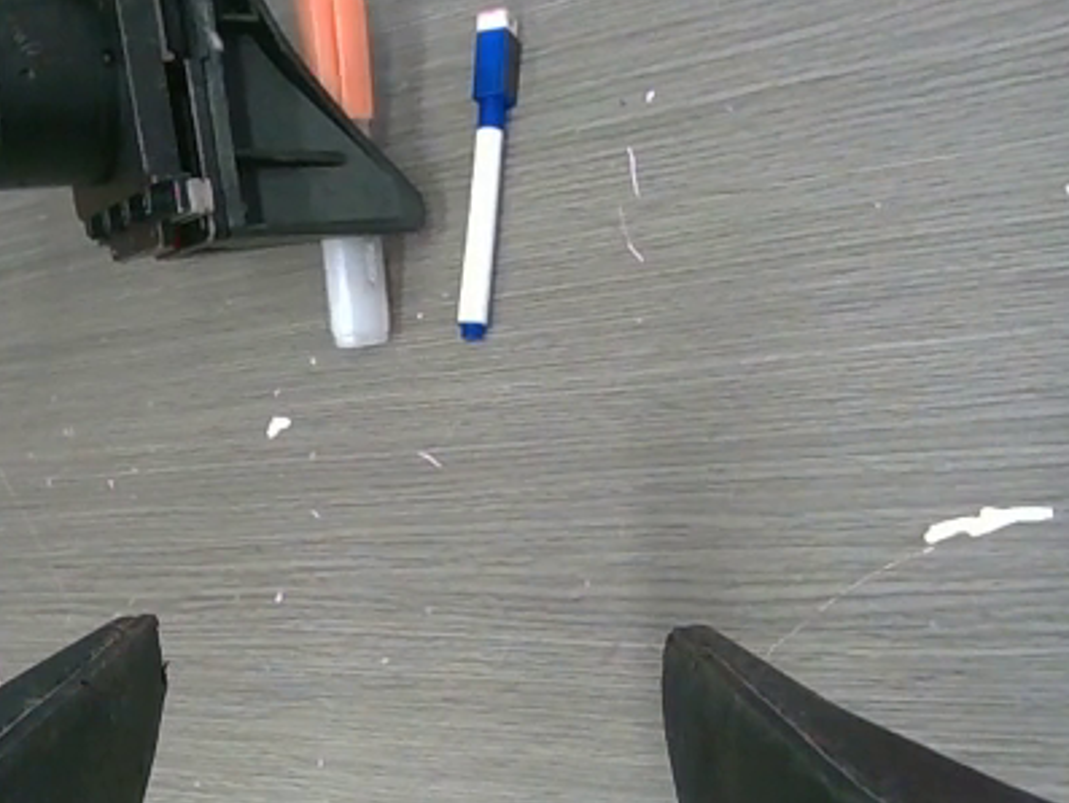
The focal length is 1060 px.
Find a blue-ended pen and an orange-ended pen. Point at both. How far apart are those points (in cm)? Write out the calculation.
Blue-ended pen: at (496, 33), depth: about 34.9 cm
Orange-ended pen: at (327, 6), depth: about 33.6 cm
Gap in the image plane: about 5.5 cm
Depth gap = 34.9 - 33.6 = 1.3 cm
Distance = sqrt(gap in the image plane^2 + depth gap^2) = sqrt(5.5^2 + 1.3^2) = 5.7 cm
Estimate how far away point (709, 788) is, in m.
0.126
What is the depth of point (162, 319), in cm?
42.2
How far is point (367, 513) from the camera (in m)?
0.371
